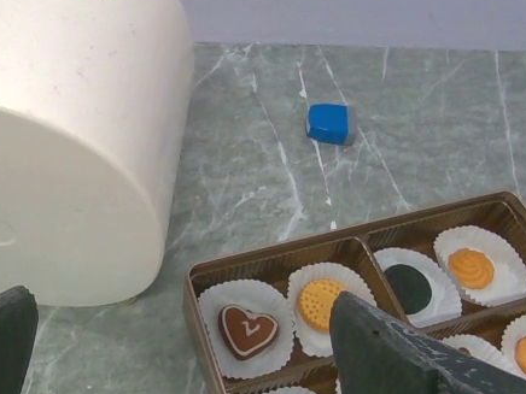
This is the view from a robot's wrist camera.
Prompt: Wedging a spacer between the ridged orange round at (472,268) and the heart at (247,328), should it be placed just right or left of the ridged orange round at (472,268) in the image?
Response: left

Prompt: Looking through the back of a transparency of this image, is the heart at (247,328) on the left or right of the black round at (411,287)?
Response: right

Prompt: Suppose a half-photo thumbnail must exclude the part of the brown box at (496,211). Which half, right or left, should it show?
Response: left

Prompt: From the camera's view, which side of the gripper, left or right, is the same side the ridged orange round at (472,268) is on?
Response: right

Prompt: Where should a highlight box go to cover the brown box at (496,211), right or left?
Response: right

